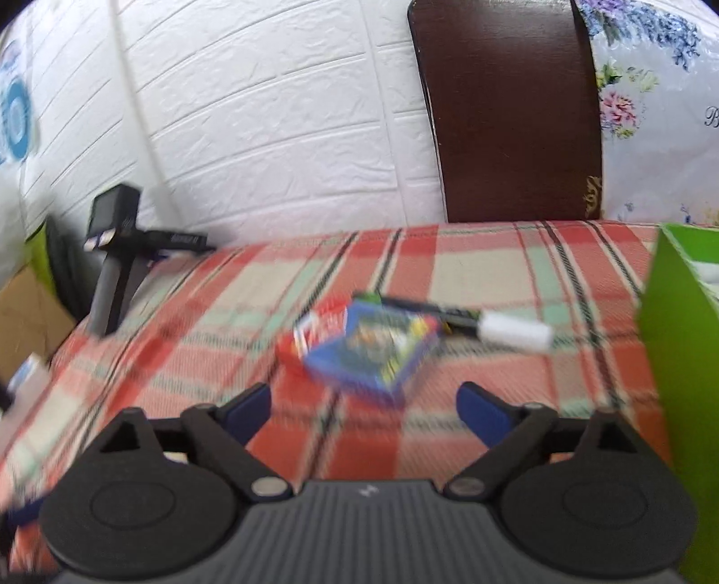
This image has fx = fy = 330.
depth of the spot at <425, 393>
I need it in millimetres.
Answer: approximately 168 millimetres
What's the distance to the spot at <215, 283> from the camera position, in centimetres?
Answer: approximately 32.4 centimetres
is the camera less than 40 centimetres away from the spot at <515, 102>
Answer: yes
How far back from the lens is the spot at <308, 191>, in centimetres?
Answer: approximately 36.4 centimetres
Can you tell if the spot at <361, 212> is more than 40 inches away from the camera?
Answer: no
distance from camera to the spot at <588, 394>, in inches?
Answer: approximately 5.4 inches
